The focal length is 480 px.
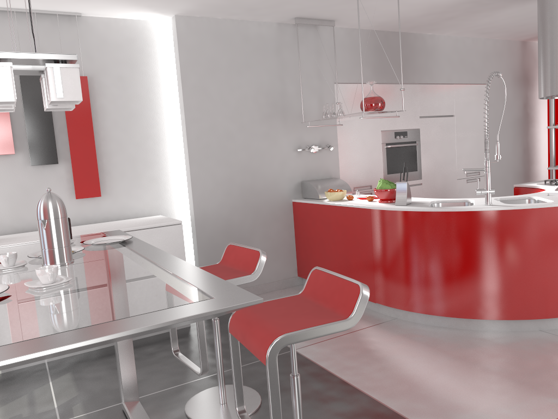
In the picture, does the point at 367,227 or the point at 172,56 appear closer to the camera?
the point at 367,227

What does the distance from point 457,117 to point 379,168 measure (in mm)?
1399

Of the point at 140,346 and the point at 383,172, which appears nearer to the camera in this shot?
the point at 140,346

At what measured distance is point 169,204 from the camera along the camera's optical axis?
176 inches

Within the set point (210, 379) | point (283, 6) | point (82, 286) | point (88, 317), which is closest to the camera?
point (88, 317)

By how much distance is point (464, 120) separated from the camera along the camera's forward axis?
603 cm

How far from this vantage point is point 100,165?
13.6ft

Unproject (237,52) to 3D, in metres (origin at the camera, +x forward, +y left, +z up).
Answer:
(4.47, 0.39, 1.46)

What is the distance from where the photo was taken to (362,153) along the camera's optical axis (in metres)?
5.27

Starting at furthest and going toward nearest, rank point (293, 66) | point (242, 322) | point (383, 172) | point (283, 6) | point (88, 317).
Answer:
point (383, 172), point (293, 66), point (283, 6), point (242, 322), point (88, 317)

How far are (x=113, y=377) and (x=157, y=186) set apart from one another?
1.81 metres

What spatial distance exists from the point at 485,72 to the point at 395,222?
360cm

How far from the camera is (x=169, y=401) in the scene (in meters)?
2.75

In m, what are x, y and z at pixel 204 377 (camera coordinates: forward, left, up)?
(3.02, 0.46, -1.05)

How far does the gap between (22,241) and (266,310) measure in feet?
7.42

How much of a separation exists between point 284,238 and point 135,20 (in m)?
2.42

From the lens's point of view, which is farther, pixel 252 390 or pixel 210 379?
pixel 210 379

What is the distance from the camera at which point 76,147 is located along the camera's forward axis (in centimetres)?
399

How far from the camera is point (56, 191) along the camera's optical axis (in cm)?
399

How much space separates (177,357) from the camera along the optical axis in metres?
2.63

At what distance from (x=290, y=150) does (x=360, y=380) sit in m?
2.57

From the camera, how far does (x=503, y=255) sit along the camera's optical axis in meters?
3.28

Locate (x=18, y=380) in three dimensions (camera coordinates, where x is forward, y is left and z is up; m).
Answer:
(3.18, 1.71, -1.12)
